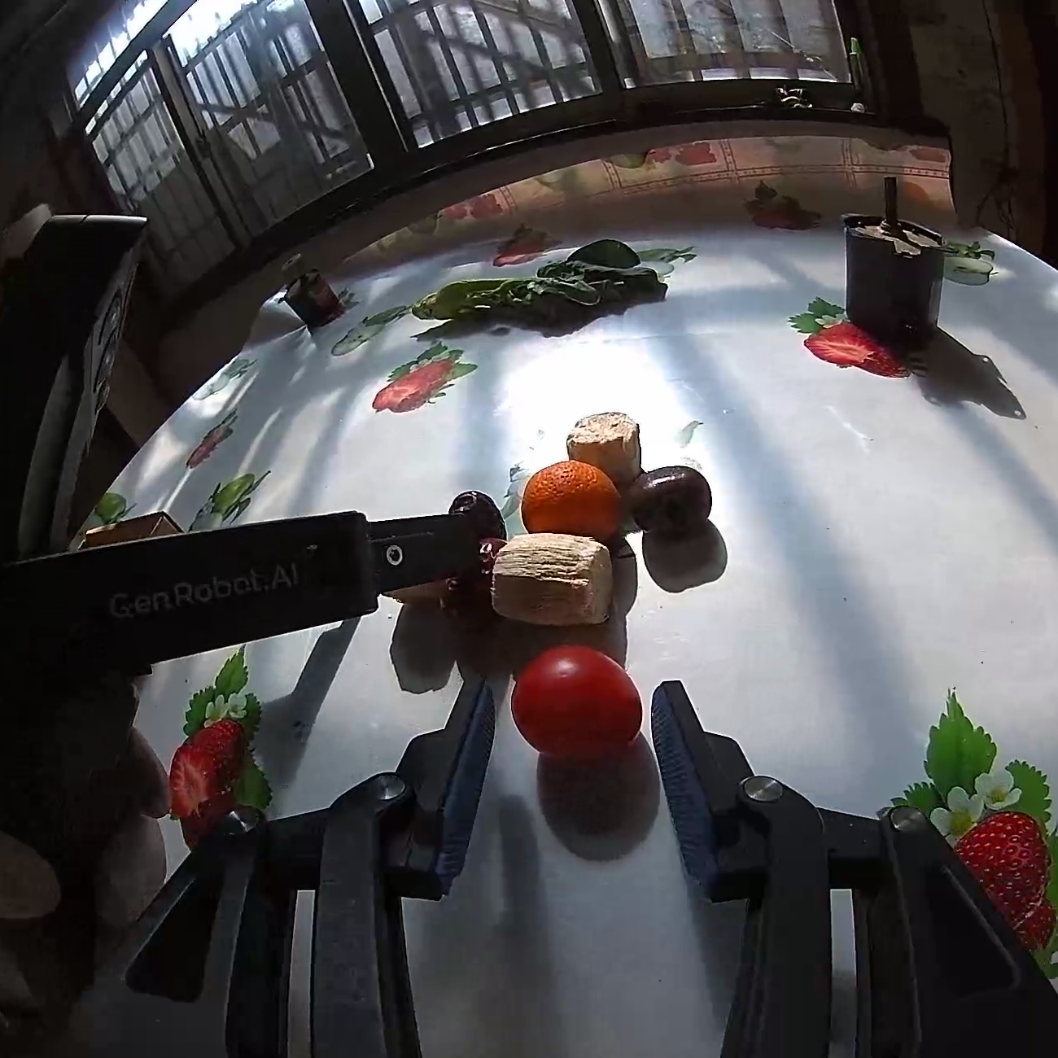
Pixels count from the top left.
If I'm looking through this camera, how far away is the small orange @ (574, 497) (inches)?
Roughly 6.1 in.
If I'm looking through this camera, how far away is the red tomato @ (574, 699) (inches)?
Roughly 4.3 in.
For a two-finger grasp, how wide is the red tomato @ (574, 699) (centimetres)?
Somewhere near 3.0 cm.
